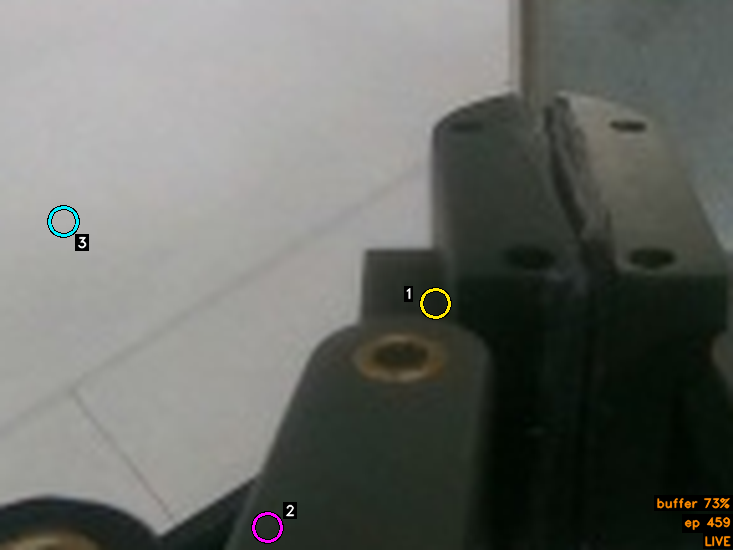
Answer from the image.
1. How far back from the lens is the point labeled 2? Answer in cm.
6.3 centimetres
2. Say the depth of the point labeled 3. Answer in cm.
22.6 centimetres
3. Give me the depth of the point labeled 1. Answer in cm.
9.2 centimetres
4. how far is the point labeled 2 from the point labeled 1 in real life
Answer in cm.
3.3 centimetres
